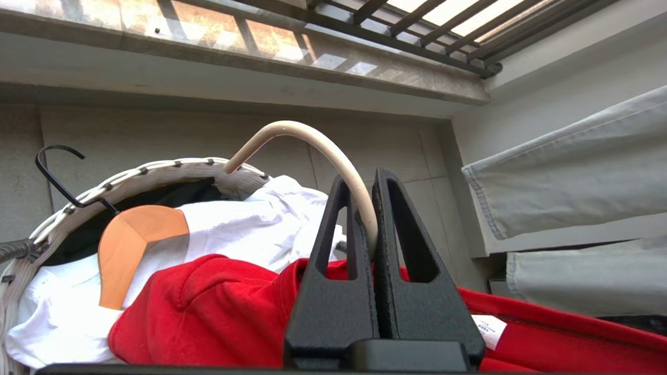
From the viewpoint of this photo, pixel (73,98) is 25.4 inches away.
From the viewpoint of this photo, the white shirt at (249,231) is 18.3 inches away.
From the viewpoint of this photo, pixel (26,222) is 23.1 inches away.
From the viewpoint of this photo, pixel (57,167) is 24.7 inches away.
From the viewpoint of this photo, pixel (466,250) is 58.0 inches away.
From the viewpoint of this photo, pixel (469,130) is 56.0 inches away.
